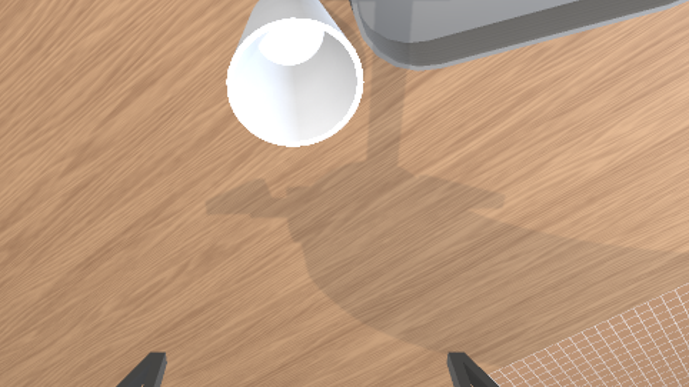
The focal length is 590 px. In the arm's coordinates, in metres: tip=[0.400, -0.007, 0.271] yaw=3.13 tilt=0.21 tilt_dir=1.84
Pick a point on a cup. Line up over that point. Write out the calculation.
Cup: pixel (293, 72)
Where the gripper would land: (280, 46)
Gap right in the image ≈ 0.007 m
Gap up in the image ≈ -0.013 m
Image right, in the arm's axes = (cos(yaw), sin(yaw)) = (cos(3.13), sin(3.13)) = (-1.000, 0.012)
Image up, in the arm's axes = (-sin(yaw), cos(yaw)) = (-0.012, -1.000)
Move = gap right × image right + gap up × image up = 0.007 × (-1.000, 0.012) + (-0.013) × (-0.012, -1.000) = (-0.007, 0.013) m
Goal = tip + move = (0.400, -0.007) + (-0.007, 0.013) = (0.393, 0.006) m
Length of the move = √((-0.007)² + 0.013²) = 0.015 m
Lined up before moving (within 0.02 m)? 0.015 < 0.02, so yes
